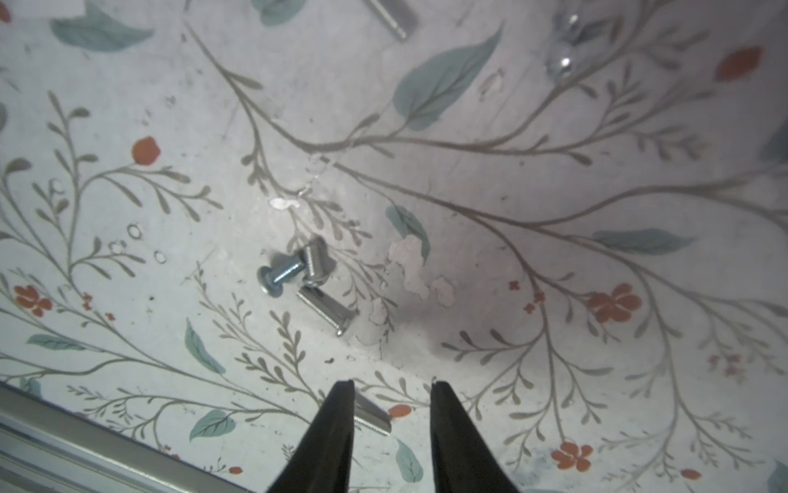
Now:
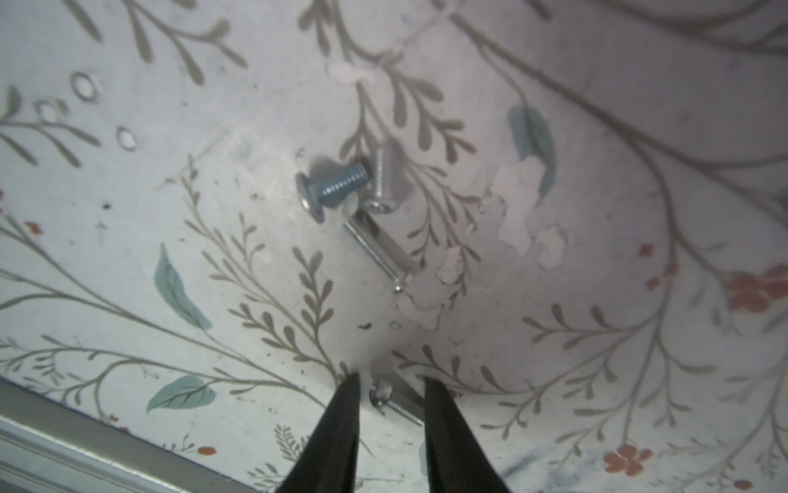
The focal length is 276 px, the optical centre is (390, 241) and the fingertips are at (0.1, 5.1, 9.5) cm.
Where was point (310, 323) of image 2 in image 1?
[291, 363]
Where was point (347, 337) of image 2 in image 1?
[319, 370]
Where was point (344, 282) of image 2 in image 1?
[308, 331]
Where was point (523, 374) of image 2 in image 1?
[457, 388]
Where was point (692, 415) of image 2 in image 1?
[611, 411]
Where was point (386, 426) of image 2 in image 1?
[365, 439]
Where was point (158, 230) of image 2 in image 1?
[183, 310]
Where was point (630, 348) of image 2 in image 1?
[533, 359]
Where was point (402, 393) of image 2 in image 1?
[368, 411]
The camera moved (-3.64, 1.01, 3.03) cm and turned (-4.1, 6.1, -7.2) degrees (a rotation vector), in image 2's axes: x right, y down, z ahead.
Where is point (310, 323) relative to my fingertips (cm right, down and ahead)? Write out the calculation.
Same point in image 1: (291, 363)
Lens distortion: small
Corrected for the turn = (291, 363) rotated by (4.1, -6.1, 7.2) degrees = (246, 330)
Parallax in x = 246 - 310 = -64 px
Pixels from centre = 246 - 390 = -144 px
Depth = (focal length * move right - pixels from centre * move ahead) / parallax = (276 * (-3.64) - (-144) * 3.03) / (-64) = (-1004.64 - (-436.32)) / (-64) = -568.32 / (-64) = 8.9 cm
Right of the camera = (x - centre x) * depth / focal length = (310 - 390) * 8.9 / 276 = -2.6 cm
Down from the camera = (y - centre y) * depth / focal length = (323 - 241) * 8.9 / 276 = 2.6 cm
From the fingertips = (right, down, depth) - fingertips = (-2.6, 2.6, 8.9) - (0.1, 5.1, 9.5) = (-2.7, -2.5, -0.6) cm
Between the fingers? no
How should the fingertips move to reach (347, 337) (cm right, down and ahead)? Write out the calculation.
Same point in image 1: (319, 370)
Lens distortion: small
Corrected for the turn = (319, 370) rotated by (4.1, -6.1, 7.2) degrees = (275, 339)
Parallax in x = 275 - 347 = -72 px
Pixels from centre = 275 - 390 = -115 px
Depth = (focal length * move right - pixels from centre * move ahead) / parallax = (276 * (-3.64) - (-115) * 3.03) / (-72) = (-1004.64 - (-348.45)) / (-72) = -656.19 / (-72) = 9.1 cm
Right of the camera ~ -1.4 cm
Down from the camera ~ 3.0 cm
From the fingertips = (right, down, depth) - fingertips = (-1.4, 3.0, 9.1) - (0.1, 5.1, 9.5) = (-1.5, -2.1, -0.4) cm
Between the fingers? no
